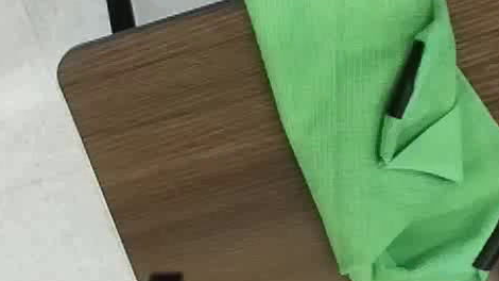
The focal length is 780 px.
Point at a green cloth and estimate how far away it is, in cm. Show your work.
Position in the image: (417, 178)
Opposite edges: (295, 154), (470, 84)
Apparent size = √((470 - 295)² + (154 - 84)²) = 188 px
Actual size ≈ 11.7 cm
Distance = focal length × actual size / apparent size = 780 × 11.7 / 188 = 48.5 cm
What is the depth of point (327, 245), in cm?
54.7
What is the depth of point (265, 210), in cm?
53.1
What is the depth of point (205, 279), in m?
0.549
